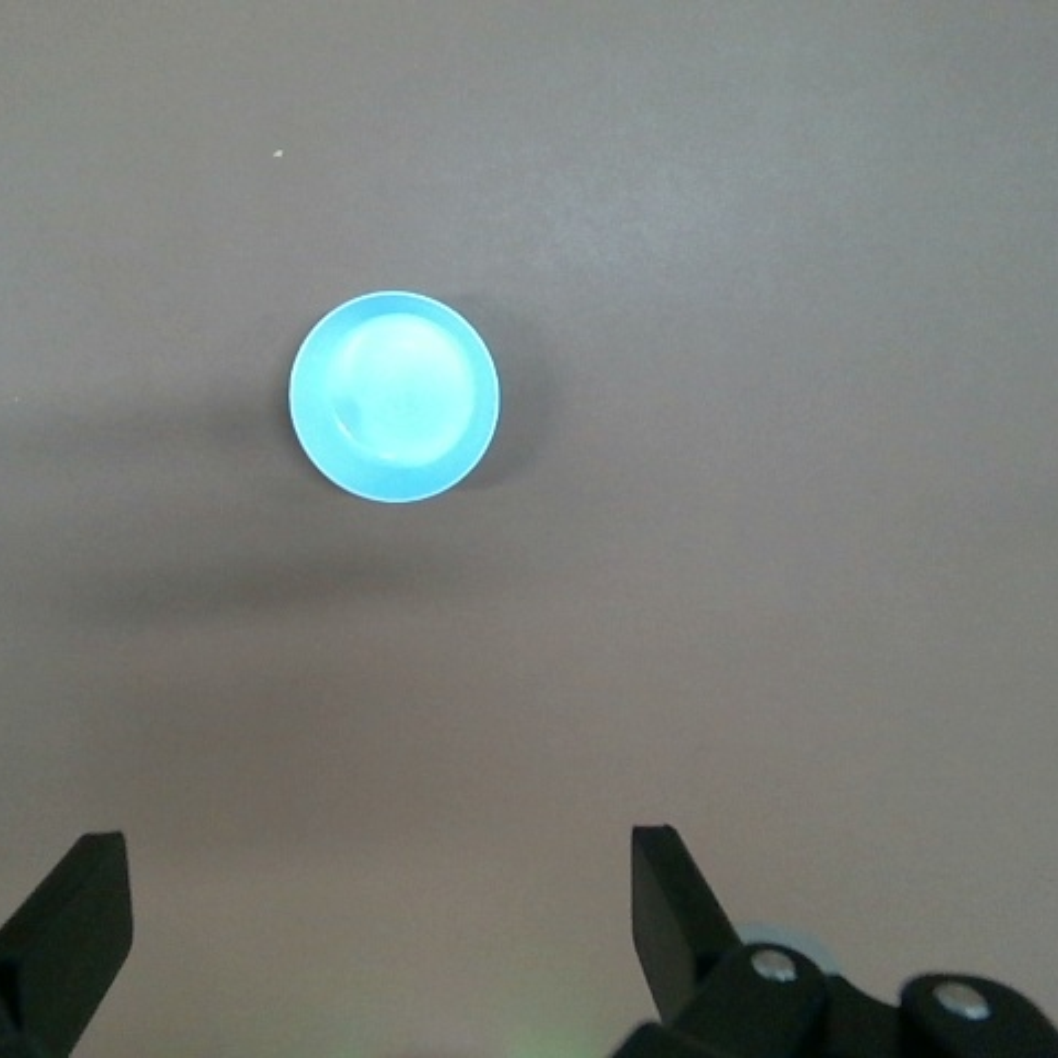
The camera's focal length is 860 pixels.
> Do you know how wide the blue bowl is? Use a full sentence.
The physical width of the blue bowl comes out to 12.5 cm.
